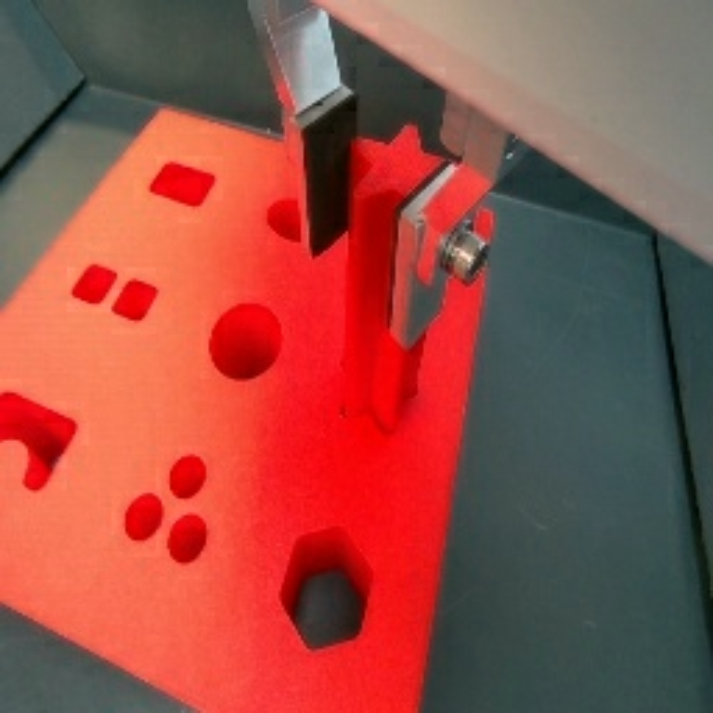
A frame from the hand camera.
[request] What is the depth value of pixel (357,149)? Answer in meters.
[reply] Depth: 0.137 m.
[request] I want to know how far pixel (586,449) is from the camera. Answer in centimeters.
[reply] It's roughly 25.1 cm from the lens.
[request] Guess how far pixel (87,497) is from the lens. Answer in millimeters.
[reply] 178 mm.
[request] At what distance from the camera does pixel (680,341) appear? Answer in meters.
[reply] 0.276 m or so.
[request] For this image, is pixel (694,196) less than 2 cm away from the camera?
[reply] No.
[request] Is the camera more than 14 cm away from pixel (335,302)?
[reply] Yes.
